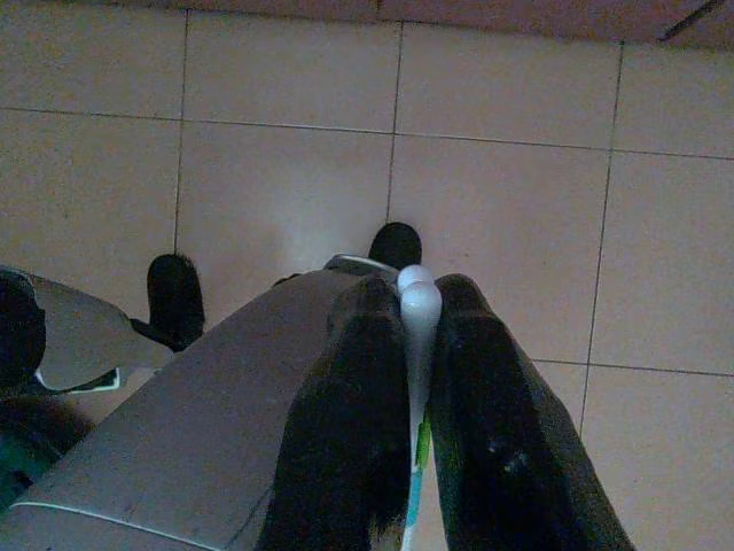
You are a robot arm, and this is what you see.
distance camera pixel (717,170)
0.626 m.
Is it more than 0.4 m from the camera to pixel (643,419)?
Yes.
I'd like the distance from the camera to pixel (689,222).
0.635 m.
